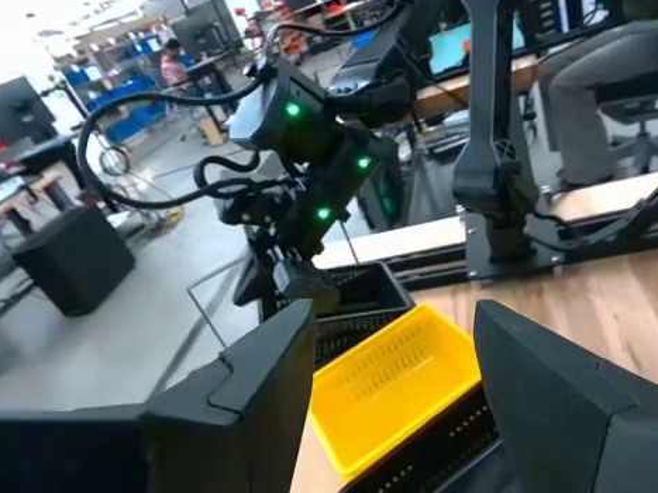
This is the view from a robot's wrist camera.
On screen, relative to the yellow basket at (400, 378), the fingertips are higher.
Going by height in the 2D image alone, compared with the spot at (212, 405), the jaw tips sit higher.
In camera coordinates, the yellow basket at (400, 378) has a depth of 0.442 m.
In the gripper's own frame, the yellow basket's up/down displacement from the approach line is 0.219 m down.
